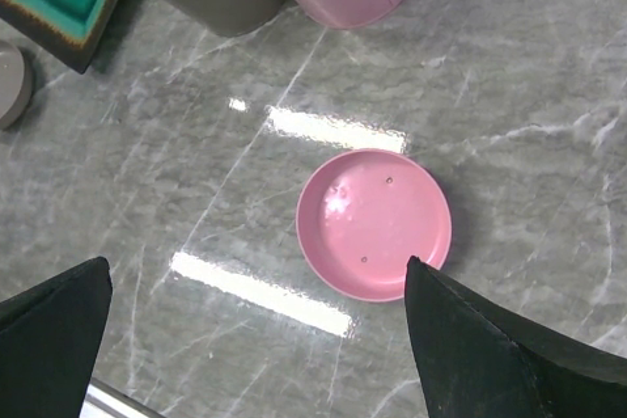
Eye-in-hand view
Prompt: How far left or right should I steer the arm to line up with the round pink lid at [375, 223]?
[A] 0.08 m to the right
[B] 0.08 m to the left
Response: [A] 0.08 m to the right

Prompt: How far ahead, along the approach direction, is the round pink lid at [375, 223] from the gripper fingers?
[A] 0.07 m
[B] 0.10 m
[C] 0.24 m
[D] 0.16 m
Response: [D] 0.16 m

